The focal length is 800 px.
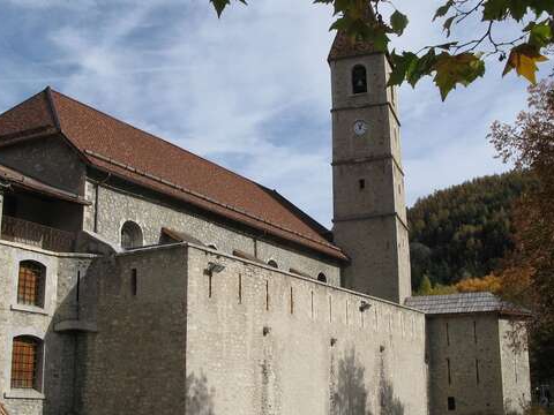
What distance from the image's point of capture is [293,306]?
2958 cm

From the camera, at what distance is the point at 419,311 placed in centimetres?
4217

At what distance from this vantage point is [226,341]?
25.6 metres

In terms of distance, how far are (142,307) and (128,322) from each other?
2.05 ft

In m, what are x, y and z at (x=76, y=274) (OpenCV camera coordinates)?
(-6.33, 2.13, 25.29)

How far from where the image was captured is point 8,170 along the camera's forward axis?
1077 inches

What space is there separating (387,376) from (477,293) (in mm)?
10664

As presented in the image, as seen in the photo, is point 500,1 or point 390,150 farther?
point 390,150

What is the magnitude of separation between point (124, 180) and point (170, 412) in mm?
8964

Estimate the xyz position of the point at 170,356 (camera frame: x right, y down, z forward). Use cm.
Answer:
(-318, 445, 2385)

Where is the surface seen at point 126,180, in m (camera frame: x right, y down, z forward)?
(-5.36, -0.97, 28.52)

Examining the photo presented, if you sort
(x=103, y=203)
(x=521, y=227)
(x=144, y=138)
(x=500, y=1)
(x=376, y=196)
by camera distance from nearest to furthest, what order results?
(x=500, y=1), (x=521, y=227), (x=103, y=203), (x=144, y=138), (x=376, y=196)

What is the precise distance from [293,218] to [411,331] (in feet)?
29.9

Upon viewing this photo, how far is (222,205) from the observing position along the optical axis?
3471 centimetres

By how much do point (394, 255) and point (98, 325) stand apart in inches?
922

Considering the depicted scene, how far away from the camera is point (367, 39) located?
674 centimetres

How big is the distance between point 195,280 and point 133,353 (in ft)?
9.52

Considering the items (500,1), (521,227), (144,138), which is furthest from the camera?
(144,138)

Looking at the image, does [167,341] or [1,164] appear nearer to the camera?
[167,341]

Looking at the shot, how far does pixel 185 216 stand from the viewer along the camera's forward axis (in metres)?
31.9

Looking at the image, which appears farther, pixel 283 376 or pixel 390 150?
pixel 390 150

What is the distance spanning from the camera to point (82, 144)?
28.4 meters

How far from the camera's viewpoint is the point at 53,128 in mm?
28507
